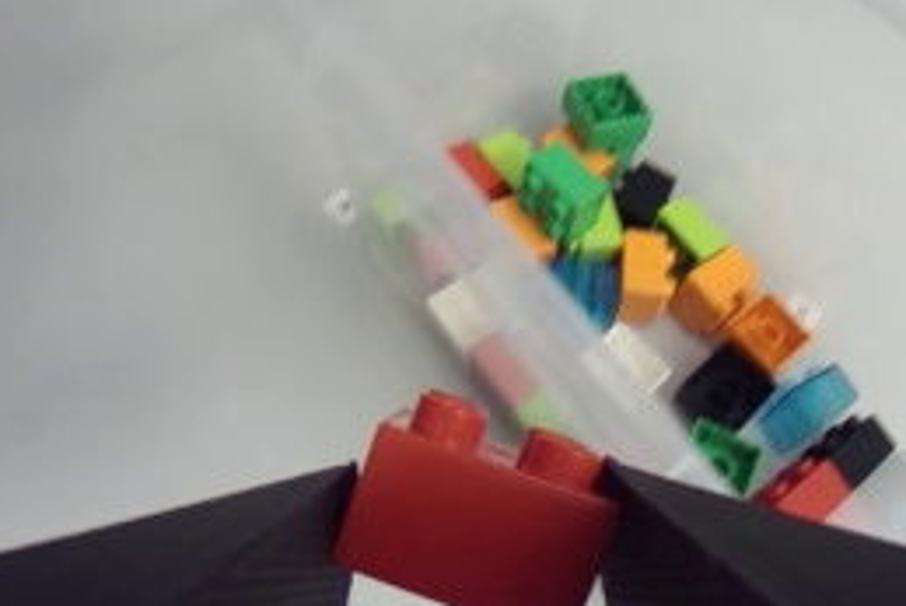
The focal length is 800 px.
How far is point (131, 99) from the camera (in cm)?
42.4
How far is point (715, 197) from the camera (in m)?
0.36
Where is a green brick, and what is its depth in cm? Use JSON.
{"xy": [606, 110], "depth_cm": 36.4}
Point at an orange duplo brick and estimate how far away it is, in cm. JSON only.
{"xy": [715, 285], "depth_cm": 34.0}
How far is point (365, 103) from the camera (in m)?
0.20
